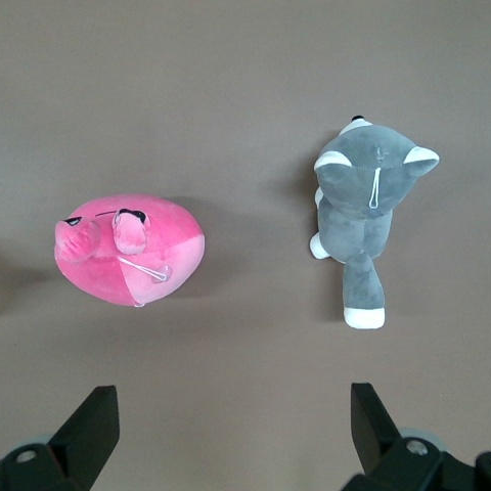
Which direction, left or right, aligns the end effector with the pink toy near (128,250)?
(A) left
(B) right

(A) left

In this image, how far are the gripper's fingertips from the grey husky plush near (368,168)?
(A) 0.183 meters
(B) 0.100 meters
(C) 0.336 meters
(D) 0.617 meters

(C) 0.336 meters

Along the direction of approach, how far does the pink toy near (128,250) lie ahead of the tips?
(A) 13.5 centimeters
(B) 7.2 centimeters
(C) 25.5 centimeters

(C) 25.5 centimeters

